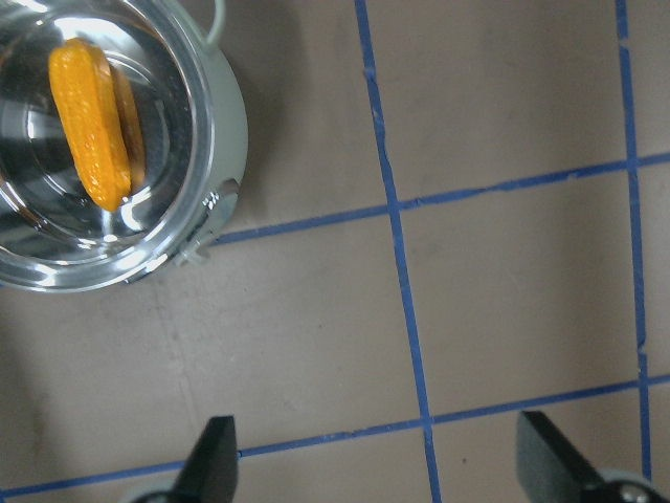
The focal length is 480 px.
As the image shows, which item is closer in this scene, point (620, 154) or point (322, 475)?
point (620, 154)

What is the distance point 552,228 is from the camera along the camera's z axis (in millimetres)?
478

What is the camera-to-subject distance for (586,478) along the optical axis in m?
0.110

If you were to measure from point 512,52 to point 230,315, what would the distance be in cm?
36.9

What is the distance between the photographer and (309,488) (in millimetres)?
538

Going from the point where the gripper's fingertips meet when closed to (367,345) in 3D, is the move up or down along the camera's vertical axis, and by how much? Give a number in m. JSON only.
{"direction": "down", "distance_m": 0.041}

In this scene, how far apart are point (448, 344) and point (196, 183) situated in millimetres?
301

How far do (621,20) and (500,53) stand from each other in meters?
0.112

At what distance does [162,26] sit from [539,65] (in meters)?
0.326

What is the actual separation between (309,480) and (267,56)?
44.3 centimetres

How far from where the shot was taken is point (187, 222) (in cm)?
36.2

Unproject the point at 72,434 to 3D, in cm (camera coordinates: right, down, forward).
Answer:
(-29.0, 20.1, 51.9)

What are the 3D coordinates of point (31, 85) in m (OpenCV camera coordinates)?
(-0.266, -0.140, 0.414)

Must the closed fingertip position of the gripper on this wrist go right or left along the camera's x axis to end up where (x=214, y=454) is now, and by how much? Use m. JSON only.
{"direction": "left", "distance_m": 0.043}

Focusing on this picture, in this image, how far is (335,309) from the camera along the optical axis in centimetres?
49.3

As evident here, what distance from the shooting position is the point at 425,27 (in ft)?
1.429

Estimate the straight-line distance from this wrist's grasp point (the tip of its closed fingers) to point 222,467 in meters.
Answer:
0.052

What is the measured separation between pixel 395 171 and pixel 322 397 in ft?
0.814

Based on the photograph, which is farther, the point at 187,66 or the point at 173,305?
the point at 173,305

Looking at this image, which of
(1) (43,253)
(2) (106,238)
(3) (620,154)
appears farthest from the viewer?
(3) (620,154)

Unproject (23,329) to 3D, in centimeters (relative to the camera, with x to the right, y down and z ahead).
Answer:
(-32.5, 8.3, 49.2)

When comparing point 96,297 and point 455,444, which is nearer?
point 96,297

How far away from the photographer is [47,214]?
1.388 ft

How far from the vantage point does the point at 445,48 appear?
1.443 ft

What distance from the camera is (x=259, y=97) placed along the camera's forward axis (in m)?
0.447

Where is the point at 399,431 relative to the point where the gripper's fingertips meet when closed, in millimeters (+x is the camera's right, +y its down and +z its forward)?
(52, 138, 364)

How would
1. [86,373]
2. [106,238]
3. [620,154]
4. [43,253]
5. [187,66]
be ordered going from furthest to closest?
[86,373]
[620,154]
[106,238]
[43,253]
[187,66]
